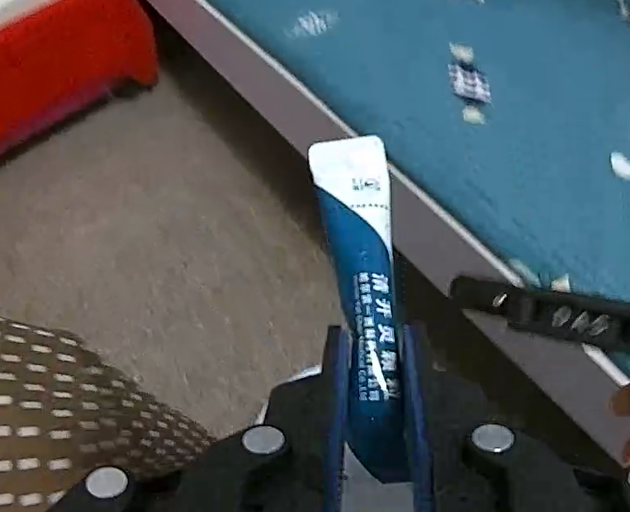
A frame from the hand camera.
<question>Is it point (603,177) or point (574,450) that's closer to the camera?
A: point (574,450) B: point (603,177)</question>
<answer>B</answer>
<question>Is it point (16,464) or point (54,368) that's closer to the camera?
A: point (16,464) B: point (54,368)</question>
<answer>A</answer>
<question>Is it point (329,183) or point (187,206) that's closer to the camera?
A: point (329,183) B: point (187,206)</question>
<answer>A</answer>
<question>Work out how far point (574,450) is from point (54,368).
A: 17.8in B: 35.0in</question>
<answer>B</answer>
